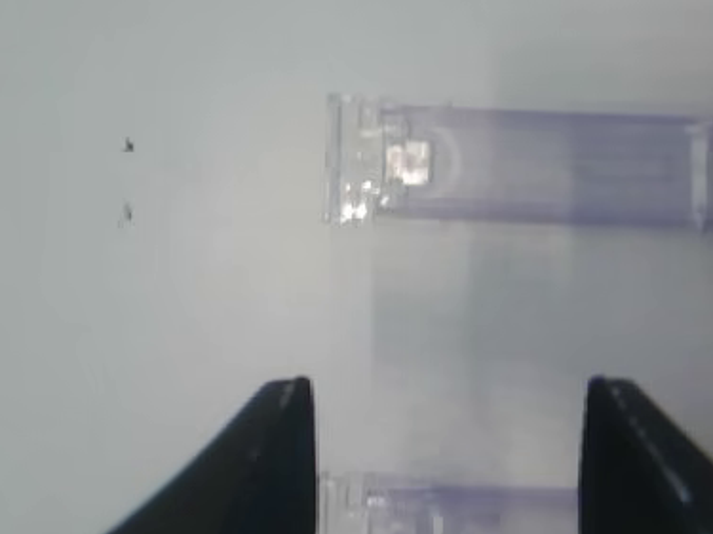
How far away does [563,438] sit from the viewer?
0.938ft

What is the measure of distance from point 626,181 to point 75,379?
7.08 inches

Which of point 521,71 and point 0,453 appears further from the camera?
point 0,453

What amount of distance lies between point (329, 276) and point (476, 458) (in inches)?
2.83

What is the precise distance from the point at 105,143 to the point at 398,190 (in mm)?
91

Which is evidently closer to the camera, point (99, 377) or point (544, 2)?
point (544, 2)

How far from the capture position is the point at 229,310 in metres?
0.293

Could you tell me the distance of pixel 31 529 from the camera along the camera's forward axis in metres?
0.307

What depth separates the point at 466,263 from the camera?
284 mm

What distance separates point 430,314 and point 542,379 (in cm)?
4.0

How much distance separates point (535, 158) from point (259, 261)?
9.0cm

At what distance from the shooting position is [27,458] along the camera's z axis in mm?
305

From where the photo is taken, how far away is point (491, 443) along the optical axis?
288 millimetres

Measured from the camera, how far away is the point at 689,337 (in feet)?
0.916

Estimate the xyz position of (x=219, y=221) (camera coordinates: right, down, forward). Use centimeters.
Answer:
(-4.2, -1.4, 29.1)

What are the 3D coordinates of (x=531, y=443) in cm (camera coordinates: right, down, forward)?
(5.4, 5.4, 28.7)

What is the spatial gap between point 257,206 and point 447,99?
0.067 meters

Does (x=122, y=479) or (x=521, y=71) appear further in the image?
(x=122, y=479)

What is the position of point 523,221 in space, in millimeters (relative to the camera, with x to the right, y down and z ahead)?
(51, -14, 281)

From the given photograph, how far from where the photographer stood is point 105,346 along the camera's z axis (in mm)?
299

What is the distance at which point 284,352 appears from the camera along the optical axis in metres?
0.293
